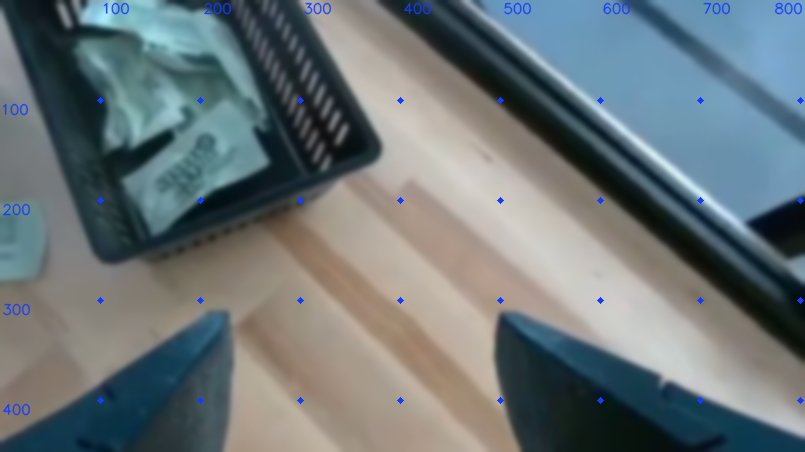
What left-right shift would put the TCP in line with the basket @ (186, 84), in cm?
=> 7.1 to the left
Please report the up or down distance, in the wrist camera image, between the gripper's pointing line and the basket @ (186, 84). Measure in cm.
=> 2.8 up
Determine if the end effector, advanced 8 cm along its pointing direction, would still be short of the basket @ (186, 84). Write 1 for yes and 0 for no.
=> 1
